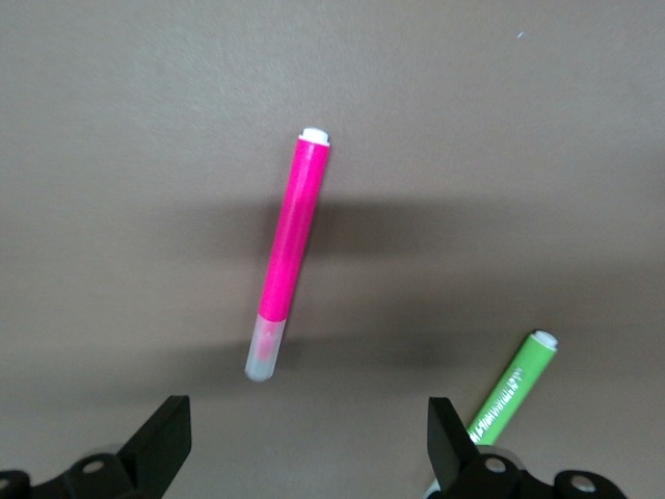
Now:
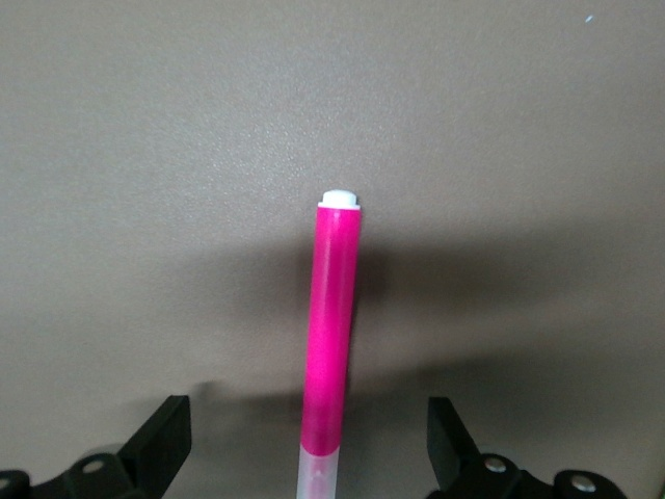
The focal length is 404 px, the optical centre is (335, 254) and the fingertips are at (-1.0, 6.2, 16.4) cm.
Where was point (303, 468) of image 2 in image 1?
[258, 330]
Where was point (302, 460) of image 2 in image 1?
[258, 324]
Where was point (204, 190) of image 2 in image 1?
[210, 109]
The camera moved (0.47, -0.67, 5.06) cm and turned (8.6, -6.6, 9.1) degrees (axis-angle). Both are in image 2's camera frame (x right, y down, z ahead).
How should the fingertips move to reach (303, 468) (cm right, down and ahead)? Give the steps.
Same point in image 1: (258, 330)
Lens distortion: small
With the camera's turn undone = (258, 330) rotated by (-8.6, 6.6, -9.1) degrees = (321, 401)
Shift in y = 401 - 468 = -67 px
Pixels from centre = 401 - 254 = 147 px
Depth = (focal length * move down - pixels from centre * move ahead) / shift = (404 * (-0.67) - 147 * 5.06) / (-67) = (-270.68 - 743.82) / (-67) = -1014.5 / (-67) = 15.1 cm
Right of the camera = (x - centre x) * depth / focal length = (303 - 335) * 15.1 / 404 = -1.2 cm
Down from the camera = (y - centre y) * depth / focal length = (468 - 254) * 15.1 / 404 = 8.0 cm
From the fingertips = (right, down, depth) - fingertips = (-1.2, 8.0, 15.1) - (-1.0, 6.2, 16.4) = (-0.2, 1.8, -1.3) cm
Would the fingertips close on that exact spot? maybe
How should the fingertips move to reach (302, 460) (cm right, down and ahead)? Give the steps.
Same point in image 1: (258, 324)
Lens distortion: small
With the camera's turn undone = (258, 324) rotated by (-8.6, 6.6, -9.1) degrees = (320, 395)
Shift in y = 395 - 460 = -65 px
Pixels from centre = 395 - 254 = 141 px
Depth = (focal length * move down - pixels from centre * move ahead) / shift = (404 * (-0.67) - 141 * 5.06) / (-65) = (-270.68 - 713.46) / (-65) = -984.14 / (-65) = 15.1 cm
Right of the camera = (x - centre x) * depth / focal length = (302 - 335) * 15.1 / 404 = -1.2 cm
Down from the camera = (y - centre y) * depth / focal length = (460 - 254) * 15.1 / 404 = 7.7 cm
From the fingertips = (right, down, depth) - fingertips = (-1.2, 7.7, 15.1) - (-1.0, 6.2, 16.4) = (-0.2, 1.5, -1.3) cm
Would the fingertips close on that exact spot? maybe
